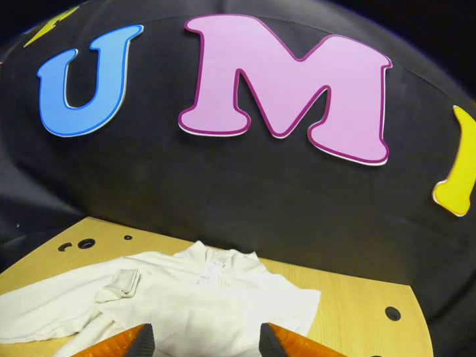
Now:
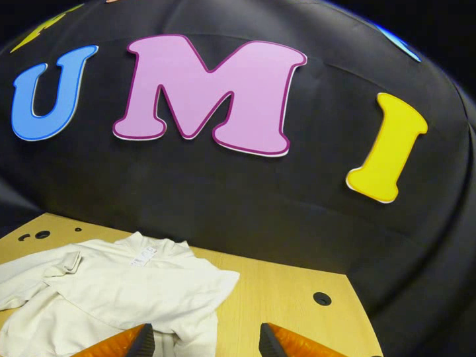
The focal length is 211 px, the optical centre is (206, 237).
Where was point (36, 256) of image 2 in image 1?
[82, 271]
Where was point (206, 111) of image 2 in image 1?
[301, 106]
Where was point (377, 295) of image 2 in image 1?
[437, 306]
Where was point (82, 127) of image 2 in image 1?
[133, 120]
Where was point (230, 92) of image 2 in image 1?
[326, 87]
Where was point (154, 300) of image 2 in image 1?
[232, 329]
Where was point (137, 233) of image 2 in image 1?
[199, 242]
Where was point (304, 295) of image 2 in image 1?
[377, 311]
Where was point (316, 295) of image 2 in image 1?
[387, 310]
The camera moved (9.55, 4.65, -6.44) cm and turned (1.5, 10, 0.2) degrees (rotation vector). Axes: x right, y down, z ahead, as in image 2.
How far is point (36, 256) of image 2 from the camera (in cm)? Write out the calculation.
Same point in image 1: (82, 271)
Lens distortion: too large to triangulate
Depth by eye: about 44.8 cm
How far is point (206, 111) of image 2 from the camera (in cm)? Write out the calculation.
Same point in image 1: (301, 106)
Lens distortion: too large to triangulate
Depth by eye: about 33.0 cm
